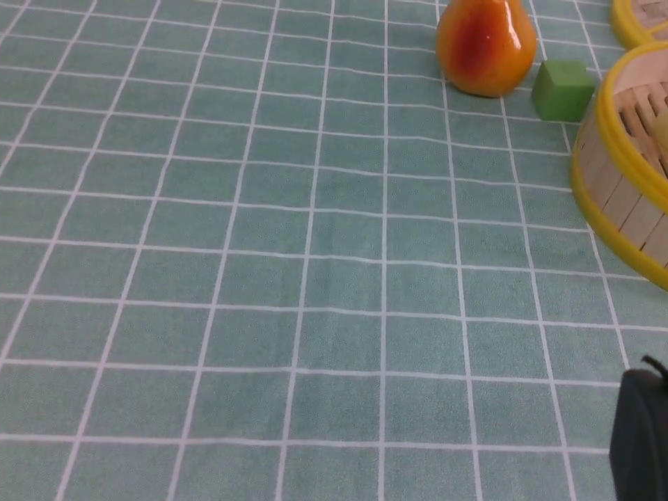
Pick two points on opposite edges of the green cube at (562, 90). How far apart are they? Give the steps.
Real span ≈ 4.6 cm
Edges: (561, 120), (565, 61)
Span in the image = √((565 - 561)² + (120 - 61)²) = 59 px
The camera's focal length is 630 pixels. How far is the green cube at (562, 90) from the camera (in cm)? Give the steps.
Distance from the camera = focal length × real span / span in the image = 630 × 4.6 / 59 = 49.1 cm
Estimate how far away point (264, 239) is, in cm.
39.4
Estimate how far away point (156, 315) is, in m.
0.350
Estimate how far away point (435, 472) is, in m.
0.315
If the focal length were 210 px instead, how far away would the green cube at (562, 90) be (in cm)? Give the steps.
Distance from the camera = focal length × real span / span in the image = 210 × 4.6 / 59 = 16.4 cm
